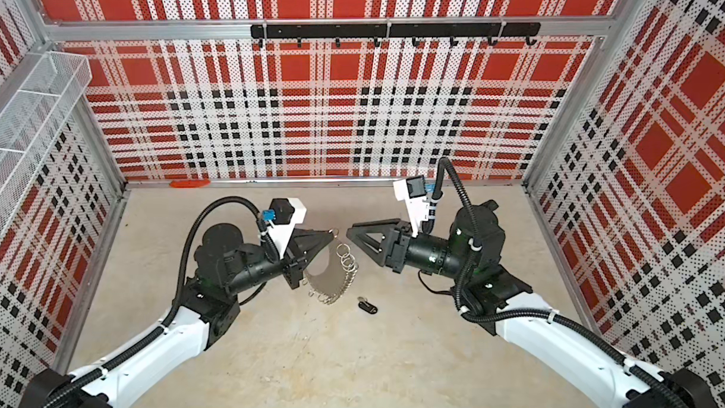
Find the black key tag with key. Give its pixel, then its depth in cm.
(364, 304), 99.0 cm
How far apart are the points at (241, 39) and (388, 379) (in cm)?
79.7
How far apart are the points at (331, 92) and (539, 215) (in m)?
0.681
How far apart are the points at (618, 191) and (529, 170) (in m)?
0.325
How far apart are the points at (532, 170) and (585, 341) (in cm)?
84.8
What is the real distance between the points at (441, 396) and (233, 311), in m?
0.483
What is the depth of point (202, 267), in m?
0.611
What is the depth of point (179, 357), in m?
0.564
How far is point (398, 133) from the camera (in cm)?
118.9
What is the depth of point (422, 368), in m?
0.899
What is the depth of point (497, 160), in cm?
123.8
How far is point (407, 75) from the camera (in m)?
1.046
